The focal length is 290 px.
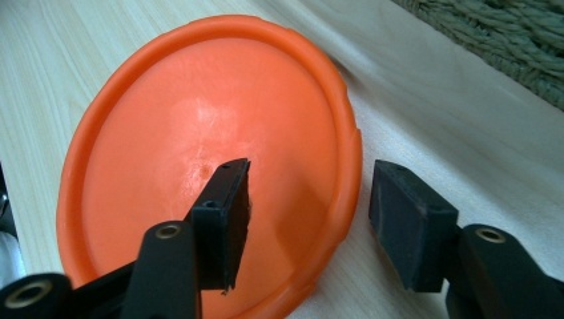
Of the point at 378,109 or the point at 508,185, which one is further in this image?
the point at 378,109

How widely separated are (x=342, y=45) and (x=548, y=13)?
0.08 metres

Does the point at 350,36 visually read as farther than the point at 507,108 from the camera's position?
Yes

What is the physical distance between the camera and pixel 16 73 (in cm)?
23.7

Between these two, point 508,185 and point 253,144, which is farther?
point 253,144

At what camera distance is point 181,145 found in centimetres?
14.4

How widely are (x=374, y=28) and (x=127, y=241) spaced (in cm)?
15.5

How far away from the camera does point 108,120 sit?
156mm

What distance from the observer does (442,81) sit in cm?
12.1

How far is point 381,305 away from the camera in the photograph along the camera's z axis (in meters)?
0.10

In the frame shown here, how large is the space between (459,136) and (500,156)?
0.01 meters

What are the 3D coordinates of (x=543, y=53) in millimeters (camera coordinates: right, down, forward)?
(85, -34, 93)

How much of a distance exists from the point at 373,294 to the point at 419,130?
6.7 centimetres

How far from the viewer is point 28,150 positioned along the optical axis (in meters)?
0.20

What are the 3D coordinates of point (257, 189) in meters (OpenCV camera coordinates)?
(-0.011, 0.013, 0.127)

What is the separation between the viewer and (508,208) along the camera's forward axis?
0.330ft

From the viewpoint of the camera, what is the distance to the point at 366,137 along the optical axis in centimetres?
12.5

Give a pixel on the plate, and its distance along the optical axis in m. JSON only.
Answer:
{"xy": [200, 133], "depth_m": 0.142}
